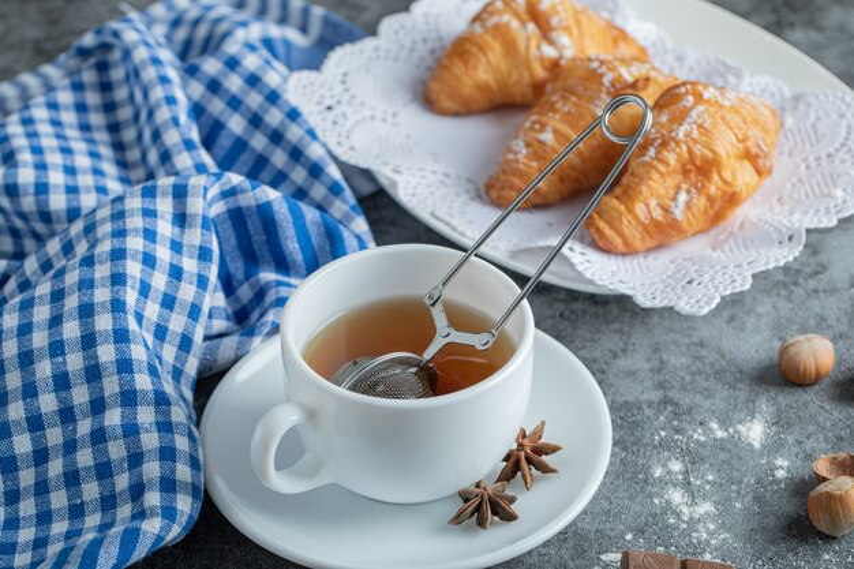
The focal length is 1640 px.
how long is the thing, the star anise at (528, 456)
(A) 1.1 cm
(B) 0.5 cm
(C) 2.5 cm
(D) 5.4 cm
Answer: C
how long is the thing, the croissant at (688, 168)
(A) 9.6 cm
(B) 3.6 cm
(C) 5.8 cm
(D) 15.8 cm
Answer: A
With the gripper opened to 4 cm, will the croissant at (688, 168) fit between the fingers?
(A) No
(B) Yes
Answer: A
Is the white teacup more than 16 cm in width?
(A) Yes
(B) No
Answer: B
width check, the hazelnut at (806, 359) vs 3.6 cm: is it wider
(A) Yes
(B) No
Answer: B
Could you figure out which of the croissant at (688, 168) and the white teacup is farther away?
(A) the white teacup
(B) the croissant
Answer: B
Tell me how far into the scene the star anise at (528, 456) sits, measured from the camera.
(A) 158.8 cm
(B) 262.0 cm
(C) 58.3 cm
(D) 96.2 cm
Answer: C
